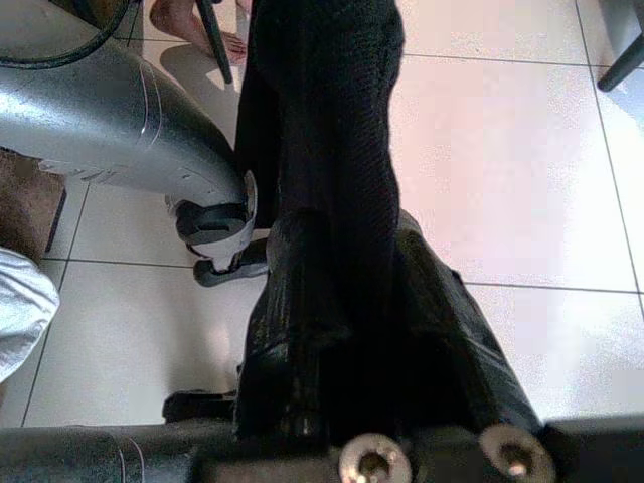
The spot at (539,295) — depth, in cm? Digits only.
74
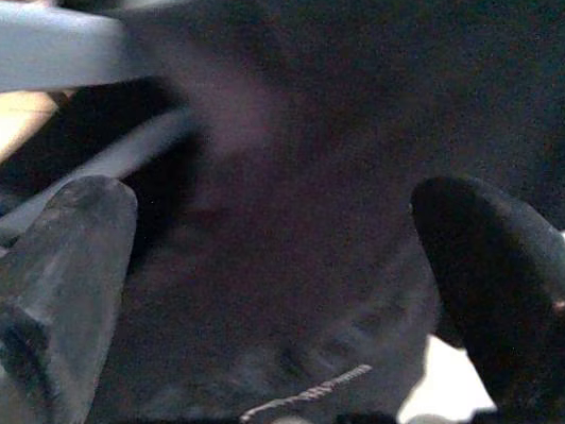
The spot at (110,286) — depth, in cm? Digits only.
8
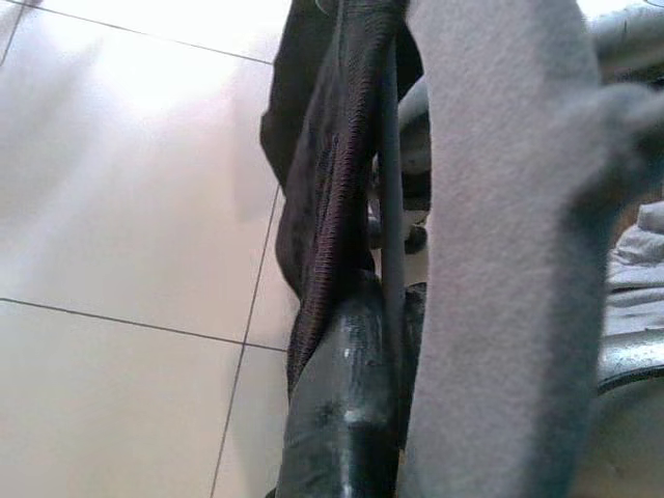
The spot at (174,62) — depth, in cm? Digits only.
83
